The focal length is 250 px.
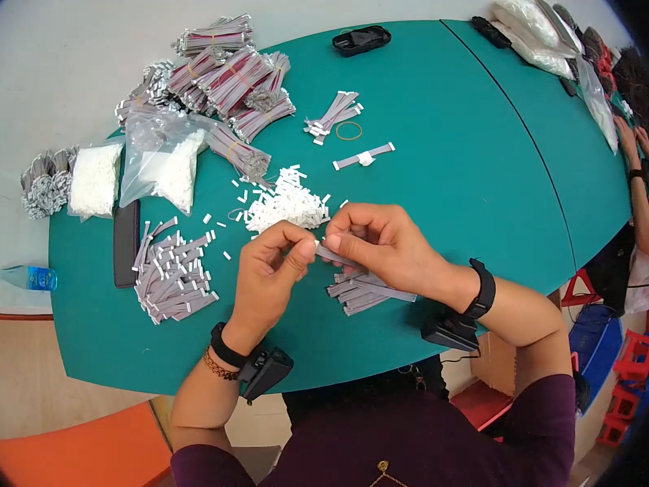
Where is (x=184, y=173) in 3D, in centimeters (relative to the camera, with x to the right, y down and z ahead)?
(-20.3, -10.1, 31.2)

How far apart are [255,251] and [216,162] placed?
0.685 feet

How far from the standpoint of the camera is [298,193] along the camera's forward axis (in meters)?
0.324

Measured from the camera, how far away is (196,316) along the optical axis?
32.1 cm

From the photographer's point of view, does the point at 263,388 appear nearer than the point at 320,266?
Yes

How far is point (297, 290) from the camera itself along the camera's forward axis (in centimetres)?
30.0

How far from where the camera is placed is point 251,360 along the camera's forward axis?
0.232 metres

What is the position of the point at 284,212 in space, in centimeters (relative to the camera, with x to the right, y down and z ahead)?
(-5.1, -4.0, 31.8)

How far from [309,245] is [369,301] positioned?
11.7 cm

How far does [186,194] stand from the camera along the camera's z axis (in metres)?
0.327

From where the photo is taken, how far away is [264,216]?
0.319m

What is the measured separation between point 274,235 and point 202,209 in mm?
181

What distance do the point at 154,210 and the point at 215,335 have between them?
256 mm

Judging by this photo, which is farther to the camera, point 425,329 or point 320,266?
point 320,266

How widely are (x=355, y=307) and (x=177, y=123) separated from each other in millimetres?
375

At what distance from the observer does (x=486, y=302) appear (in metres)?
0.208

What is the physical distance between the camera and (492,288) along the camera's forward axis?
209 millimetres

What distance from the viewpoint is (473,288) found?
8.51 inches

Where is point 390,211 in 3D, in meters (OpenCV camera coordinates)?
(0.058, -0.027, 0.212)

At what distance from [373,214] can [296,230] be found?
7.2 cm
